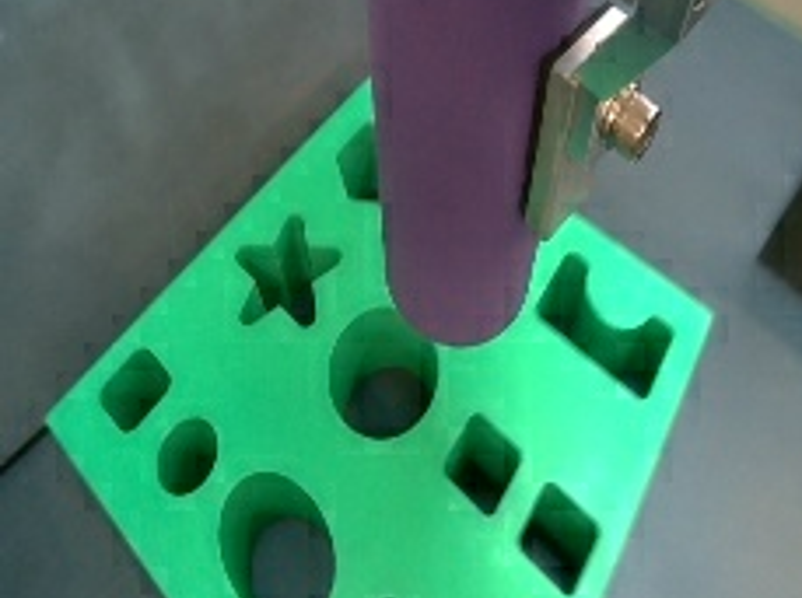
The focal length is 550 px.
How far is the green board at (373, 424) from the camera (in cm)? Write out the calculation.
Physical size ≈ 23.2 cm
Edges: (176, 282), (604, 592)
Apparent size = √((604 − 176)² + (592 − 282)²) = 528 px
Depth = focal length × physical size / apparent size = 550 × 23.2 / 528 = 24.2 cm
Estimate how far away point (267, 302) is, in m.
0.326
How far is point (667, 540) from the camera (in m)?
0.277
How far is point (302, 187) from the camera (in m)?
0.318
